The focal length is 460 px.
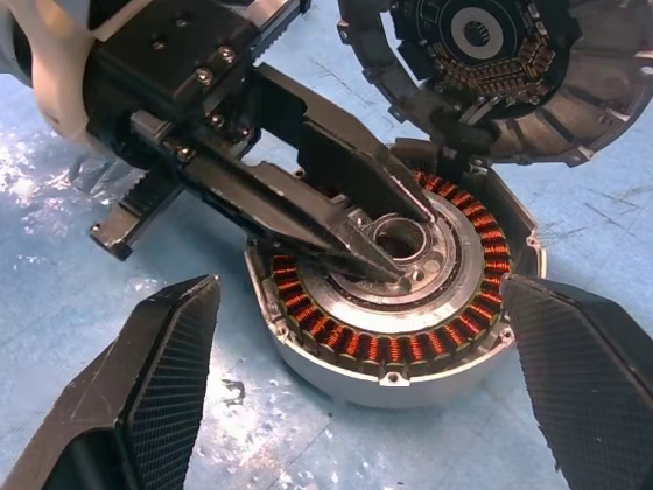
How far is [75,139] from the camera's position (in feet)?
0.455

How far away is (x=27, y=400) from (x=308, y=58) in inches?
8.60

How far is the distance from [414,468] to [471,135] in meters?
0.107

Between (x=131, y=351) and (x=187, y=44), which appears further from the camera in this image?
(x=187, y=44)

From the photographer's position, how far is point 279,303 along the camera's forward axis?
0.145m

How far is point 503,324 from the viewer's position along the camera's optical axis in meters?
0.138

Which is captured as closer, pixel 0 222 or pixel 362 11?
pixel 362 11

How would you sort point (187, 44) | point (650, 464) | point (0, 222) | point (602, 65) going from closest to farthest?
point (650, 464)
point (602, 65)
point (187, 44)
point (0, 222)

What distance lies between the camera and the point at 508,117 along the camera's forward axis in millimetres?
141

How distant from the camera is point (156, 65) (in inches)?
4.95

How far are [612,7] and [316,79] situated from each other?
0.568ft

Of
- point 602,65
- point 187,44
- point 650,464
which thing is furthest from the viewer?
point 187,44

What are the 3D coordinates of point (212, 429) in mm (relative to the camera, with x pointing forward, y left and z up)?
(147, 37, -60)

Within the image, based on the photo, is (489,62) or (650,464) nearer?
(650,464)

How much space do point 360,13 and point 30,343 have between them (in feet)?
0.537

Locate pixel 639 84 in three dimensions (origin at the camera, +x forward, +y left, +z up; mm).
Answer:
(107, -72, 37)

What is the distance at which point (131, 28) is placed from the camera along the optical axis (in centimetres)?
13.0

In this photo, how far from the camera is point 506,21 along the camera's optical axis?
120 mm

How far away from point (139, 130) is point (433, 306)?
0.102 meters

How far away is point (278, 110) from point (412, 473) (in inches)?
5.01

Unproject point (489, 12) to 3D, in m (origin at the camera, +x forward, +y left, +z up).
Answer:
(0.121, -0.043, 0.062)

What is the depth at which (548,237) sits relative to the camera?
0.189 m

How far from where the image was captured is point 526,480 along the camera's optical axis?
140 millimetres
